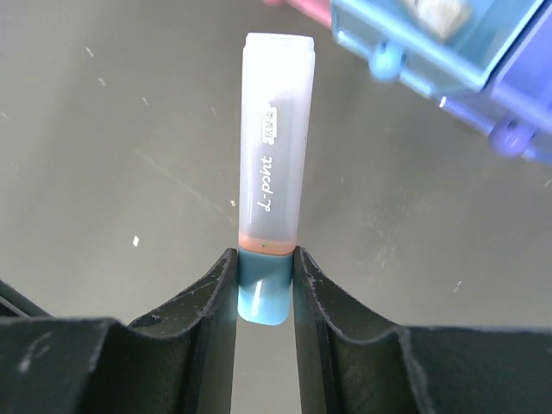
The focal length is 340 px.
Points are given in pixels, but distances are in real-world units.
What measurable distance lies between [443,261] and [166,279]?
213mm

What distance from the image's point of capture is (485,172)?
0.712 ft

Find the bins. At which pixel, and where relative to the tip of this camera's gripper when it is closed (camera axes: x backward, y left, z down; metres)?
[414, 47], offset (0.003, -0.064, -0.091)

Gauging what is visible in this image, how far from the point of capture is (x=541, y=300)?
0.230 meters

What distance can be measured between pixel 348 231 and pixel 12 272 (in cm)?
30.5

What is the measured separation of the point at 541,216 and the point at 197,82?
247mm

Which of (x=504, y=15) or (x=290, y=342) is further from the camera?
(x=290, y=342)

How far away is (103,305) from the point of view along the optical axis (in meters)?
0.297

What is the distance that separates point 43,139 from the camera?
26.8cm

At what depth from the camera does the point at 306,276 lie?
0.108m

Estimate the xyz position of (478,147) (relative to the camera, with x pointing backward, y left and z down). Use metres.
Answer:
(-0.215, -0.130, -0.040)

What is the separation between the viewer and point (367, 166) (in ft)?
0.752

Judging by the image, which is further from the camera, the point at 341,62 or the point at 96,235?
the point at 96,235

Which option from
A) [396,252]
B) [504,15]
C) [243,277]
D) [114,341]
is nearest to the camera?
[114,341]

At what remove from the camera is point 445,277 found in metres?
0.238

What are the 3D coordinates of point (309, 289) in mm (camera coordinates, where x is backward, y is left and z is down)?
(-97, -10, 23)

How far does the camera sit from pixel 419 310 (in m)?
0.247

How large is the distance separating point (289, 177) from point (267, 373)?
221mm
